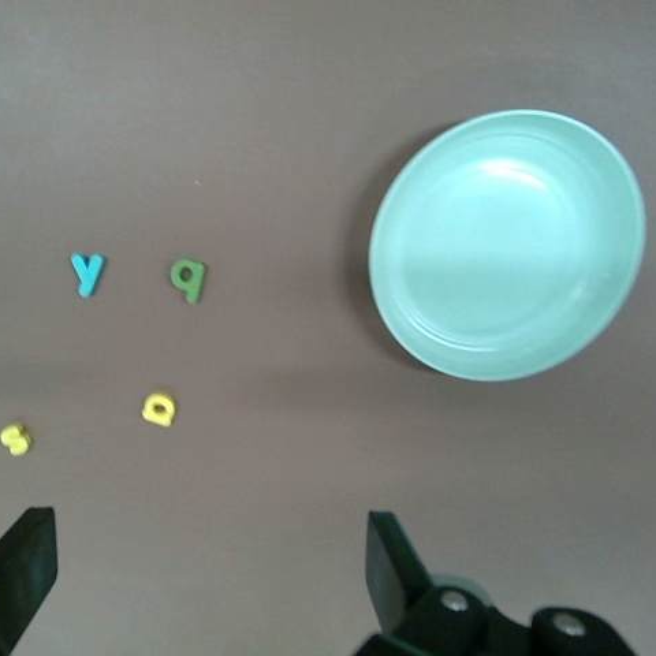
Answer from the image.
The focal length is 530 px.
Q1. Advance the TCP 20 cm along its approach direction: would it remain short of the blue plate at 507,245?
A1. yes

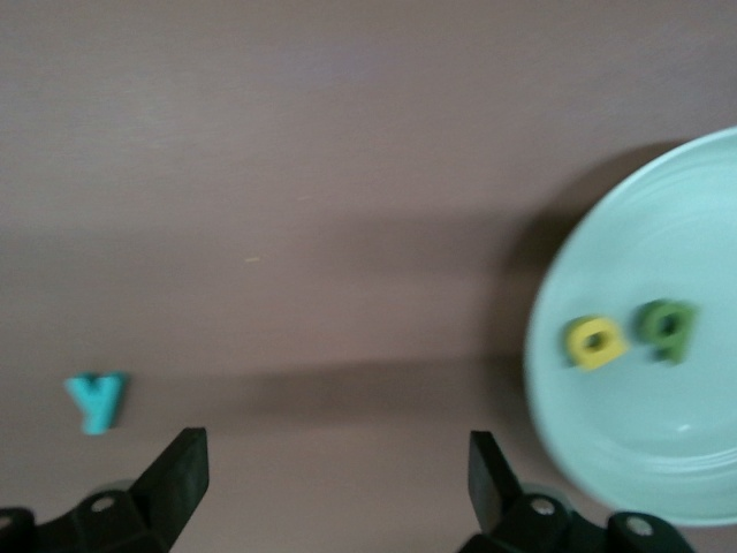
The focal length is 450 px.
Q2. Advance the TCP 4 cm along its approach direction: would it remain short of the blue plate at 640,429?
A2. yes

